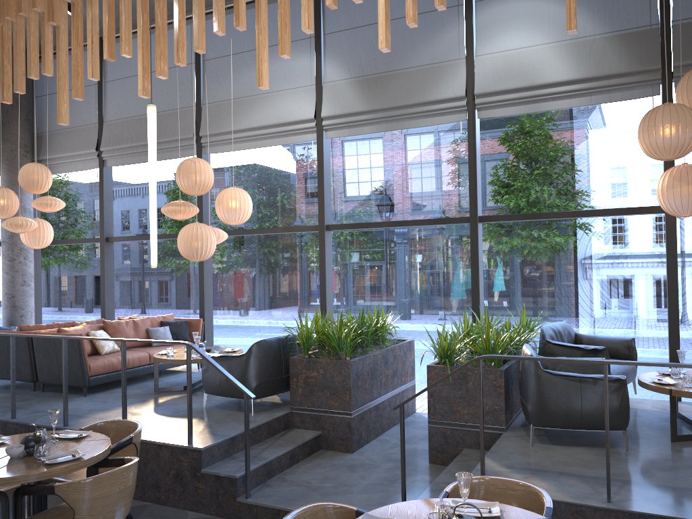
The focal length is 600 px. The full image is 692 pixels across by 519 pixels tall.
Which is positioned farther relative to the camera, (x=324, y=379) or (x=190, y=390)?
(x=324, y=379)

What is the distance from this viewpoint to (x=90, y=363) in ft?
23.4

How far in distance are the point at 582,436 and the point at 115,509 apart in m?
3.63

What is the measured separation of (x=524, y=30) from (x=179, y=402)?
18.9 ft

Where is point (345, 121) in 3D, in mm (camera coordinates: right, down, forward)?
(-4, -1809, 7881)

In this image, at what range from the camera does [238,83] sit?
870 centimetres

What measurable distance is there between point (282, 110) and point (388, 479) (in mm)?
5244

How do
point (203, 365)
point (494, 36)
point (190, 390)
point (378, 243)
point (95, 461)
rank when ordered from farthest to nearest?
point (378, 243), point (494, 36), point (203, 365), point (190, 390), point (95, 461)

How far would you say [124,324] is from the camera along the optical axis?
8.28m

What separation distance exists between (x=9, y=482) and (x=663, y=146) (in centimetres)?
534

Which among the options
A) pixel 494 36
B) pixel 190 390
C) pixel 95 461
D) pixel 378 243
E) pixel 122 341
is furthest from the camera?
pixel 378 243

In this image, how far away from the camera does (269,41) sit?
8.48 meters

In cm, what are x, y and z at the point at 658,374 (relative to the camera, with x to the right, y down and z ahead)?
(284, 104, 544)

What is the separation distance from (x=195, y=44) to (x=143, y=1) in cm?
86

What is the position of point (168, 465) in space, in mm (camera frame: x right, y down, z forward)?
(-1498, 1744, 5061)

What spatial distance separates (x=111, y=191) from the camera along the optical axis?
1004cm

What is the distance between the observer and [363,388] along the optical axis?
609 cm

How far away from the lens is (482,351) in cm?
543

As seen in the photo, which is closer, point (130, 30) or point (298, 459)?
point (298, 459)

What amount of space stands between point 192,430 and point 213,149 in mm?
5013

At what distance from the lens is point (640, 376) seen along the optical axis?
210 inches

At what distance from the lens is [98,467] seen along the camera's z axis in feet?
13.9

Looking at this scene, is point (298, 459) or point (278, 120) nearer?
point (298, 459)
